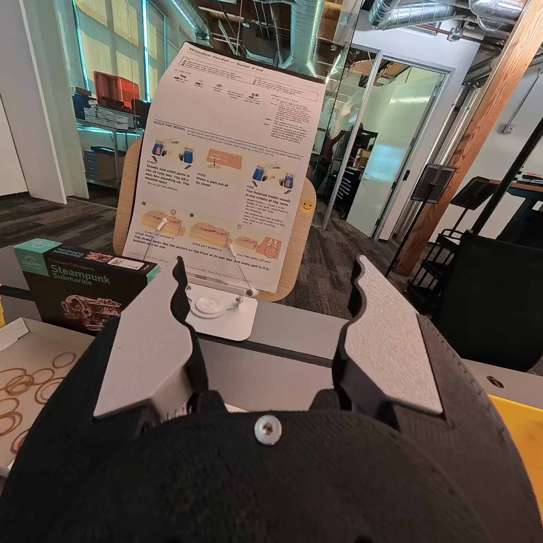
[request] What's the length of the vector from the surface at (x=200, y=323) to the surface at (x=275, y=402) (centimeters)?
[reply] About 22.6 centimeters.
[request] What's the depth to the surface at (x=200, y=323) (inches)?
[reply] 19.7 inches from the camera.
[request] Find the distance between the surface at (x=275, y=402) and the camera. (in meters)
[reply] Looks like 0.386 meters.
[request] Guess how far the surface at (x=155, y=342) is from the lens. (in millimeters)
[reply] About 75 millimeters from the camera.
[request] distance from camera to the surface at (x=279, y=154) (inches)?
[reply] The camera is 15.3 inches from the surface at (x=279, y=154).
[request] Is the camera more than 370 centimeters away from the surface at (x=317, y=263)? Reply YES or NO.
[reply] NO
